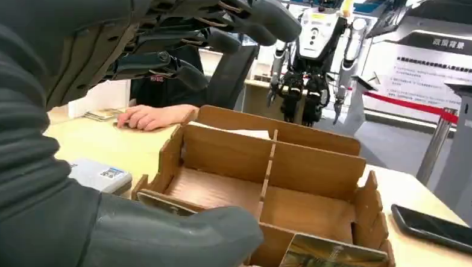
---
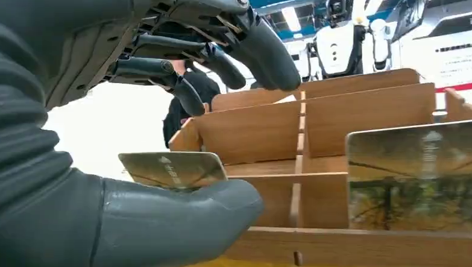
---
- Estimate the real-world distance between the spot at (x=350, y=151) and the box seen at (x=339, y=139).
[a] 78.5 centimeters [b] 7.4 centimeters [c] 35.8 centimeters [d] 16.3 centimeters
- d
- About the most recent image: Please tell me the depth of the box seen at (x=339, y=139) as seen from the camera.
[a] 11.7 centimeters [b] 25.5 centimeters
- b
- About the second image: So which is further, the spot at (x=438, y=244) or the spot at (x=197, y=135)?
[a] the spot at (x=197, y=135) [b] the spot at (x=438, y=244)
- a
